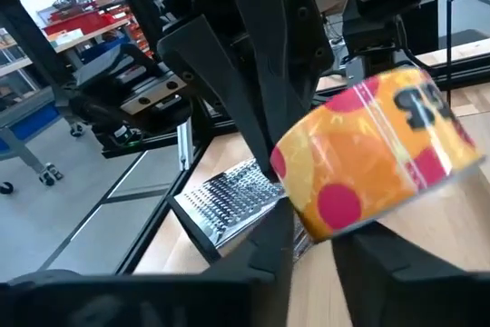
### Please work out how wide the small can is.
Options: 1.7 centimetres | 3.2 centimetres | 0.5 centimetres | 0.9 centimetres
3.2 centimetres

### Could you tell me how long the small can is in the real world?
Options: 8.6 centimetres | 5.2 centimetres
5.2 centimetres

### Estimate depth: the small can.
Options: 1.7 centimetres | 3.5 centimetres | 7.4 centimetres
7.4 centimetres

